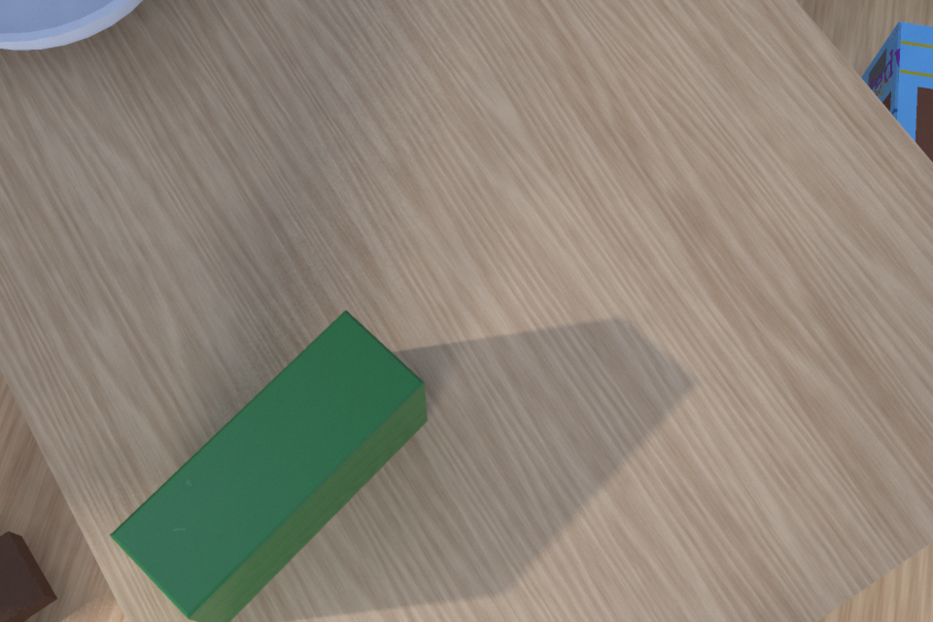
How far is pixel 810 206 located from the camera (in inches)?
13.36

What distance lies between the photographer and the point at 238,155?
34.2 cm

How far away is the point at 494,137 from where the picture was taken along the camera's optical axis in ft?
1.13

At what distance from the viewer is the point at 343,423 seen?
271 millimetres

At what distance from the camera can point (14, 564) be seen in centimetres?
51.0

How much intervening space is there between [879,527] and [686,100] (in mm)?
143

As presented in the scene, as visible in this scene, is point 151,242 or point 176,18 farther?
point 176,18

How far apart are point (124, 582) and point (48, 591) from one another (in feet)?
0.81

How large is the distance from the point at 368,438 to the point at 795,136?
0.17 meters

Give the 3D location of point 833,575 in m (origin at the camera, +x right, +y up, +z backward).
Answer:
(0.102, -0.073, -0.302)

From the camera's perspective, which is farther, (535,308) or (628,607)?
(535,308)

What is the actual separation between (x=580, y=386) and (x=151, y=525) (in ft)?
0.41

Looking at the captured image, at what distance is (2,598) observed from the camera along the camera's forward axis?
0.51 meters

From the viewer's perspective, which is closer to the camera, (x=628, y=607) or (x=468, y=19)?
(x=628, y=607)

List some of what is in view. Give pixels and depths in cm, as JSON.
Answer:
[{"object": "block", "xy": [275, 473], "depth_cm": 26.6}]

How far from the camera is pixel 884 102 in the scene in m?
0.41

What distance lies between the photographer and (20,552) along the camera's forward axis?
20.19 inches

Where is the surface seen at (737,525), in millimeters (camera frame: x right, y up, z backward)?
(76, -60, -307)
